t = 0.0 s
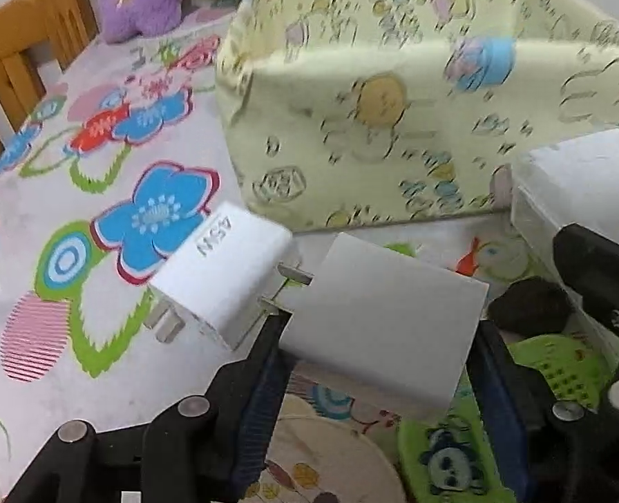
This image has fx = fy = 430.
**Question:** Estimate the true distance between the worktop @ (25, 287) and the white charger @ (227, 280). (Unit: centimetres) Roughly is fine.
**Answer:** ~16 centimeters

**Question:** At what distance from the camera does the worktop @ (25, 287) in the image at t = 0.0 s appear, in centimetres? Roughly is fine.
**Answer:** ~23 centimeters

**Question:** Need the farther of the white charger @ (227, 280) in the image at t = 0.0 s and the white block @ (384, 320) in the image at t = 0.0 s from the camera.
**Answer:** the white charger

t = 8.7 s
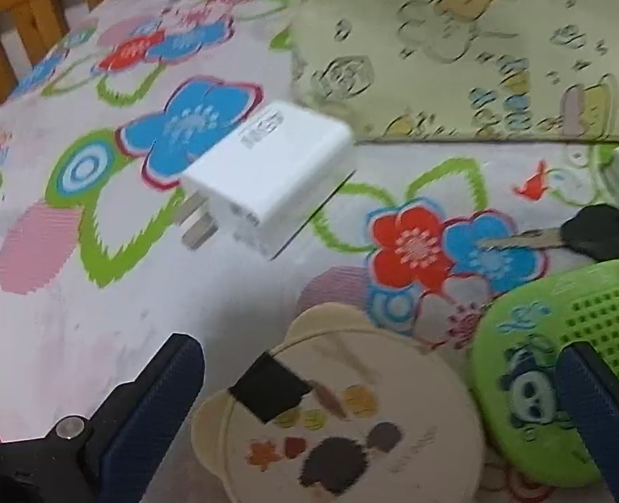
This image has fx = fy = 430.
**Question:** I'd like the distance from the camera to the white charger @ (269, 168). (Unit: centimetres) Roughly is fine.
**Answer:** ~15 centimeters

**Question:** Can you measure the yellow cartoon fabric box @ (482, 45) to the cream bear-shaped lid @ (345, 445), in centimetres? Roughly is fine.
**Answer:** ~15 centimeters

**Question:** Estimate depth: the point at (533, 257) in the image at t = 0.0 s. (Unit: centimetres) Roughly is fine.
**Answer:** ~19 centimeters

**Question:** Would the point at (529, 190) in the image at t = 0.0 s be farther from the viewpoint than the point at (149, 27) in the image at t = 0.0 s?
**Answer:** nope

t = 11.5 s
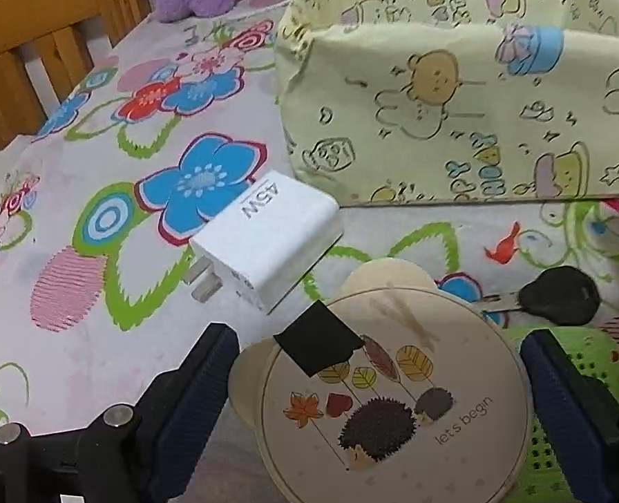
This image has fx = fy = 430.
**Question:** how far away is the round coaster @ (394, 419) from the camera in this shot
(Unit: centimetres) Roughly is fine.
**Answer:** ~10 centimeters

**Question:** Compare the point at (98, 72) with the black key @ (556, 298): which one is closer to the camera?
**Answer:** the black key @ (556, 298)

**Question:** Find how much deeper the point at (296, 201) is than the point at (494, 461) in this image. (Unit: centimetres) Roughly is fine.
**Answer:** ~10 centimeters

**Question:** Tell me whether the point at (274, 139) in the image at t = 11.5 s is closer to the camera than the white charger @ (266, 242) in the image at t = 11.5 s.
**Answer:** nope

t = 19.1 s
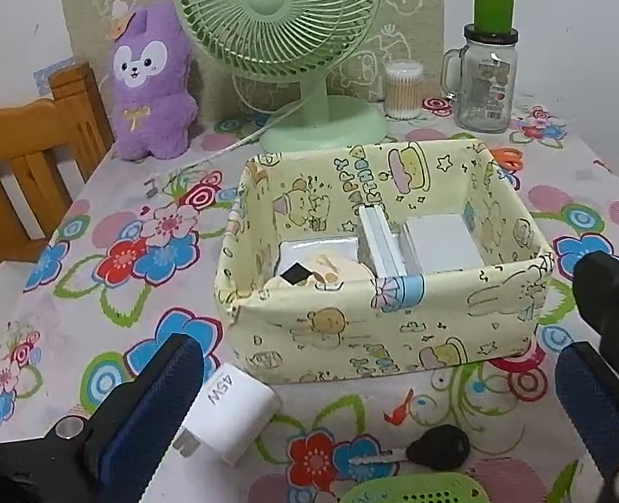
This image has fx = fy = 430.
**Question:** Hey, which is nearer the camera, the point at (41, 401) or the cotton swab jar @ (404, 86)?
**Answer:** the point at (41, 401)

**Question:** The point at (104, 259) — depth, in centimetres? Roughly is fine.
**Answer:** ~43 centimeters

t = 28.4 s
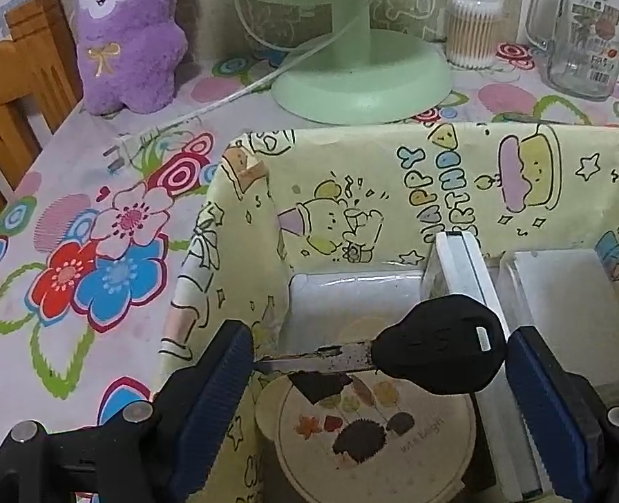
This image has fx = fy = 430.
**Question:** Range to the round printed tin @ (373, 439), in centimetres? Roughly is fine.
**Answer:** ~14 centimeters

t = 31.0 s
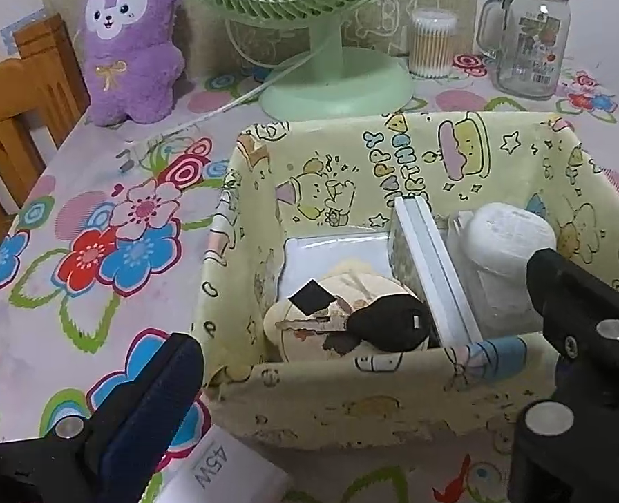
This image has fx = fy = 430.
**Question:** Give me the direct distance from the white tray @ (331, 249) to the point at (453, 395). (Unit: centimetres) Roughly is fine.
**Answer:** ~16 centimeters

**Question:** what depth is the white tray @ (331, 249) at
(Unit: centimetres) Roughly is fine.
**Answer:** ~29 centimeters

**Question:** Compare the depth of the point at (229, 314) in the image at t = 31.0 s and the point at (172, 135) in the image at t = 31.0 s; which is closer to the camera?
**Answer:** the point at (229, 314) in the image at t = 31.0 s

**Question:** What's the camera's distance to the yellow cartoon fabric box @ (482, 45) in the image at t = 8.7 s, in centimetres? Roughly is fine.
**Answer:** ~14 centimeters

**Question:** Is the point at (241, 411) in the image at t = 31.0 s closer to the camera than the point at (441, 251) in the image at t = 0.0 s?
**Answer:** yep

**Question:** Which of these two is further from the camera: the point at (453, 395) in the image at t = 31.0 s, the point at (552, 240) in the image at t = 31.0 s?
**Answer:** the point at (552, 240) in the image at t = 31.0 s

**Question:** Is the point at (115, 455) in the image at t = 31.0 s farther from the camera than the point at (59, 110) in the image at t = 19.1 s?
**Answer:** nope

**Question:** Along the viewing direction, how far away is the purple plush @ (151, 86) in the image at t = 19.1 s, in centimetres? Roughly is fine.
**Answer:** ~52 centimeters

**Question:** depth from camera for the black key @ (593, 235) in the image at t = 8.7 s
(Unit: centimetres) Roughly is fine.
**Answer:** ~14 centimeters

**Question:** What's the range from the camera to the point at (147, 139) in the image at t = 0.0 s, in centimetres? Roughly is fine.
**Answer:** ~30 centimeters

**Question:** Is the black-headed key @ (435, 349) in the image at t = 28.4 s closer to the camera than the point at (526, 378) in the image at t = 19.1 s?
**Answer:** yep

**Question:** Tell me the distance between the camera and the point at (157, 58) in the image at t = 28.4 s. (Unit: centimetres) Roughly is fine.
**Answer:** ~37 centimeters

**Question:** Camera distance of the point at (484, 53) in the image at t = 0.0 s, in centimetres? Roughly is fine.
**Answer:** ~14 centimeters

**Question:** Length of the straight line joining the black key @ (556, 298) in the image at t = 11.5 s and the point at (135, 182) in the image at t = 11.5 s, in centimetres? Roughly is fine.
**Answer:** ~26 centimeters

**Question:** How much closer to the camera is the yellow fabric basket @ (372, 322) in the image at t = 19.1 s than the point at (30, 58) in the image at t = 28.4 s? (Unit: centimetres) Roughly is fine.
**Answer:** 18 centimeters

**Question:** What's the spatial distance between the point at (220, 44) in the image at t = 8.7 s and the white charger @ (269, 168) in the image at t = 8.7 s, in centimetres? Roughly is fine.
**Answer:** ~18 centimeters

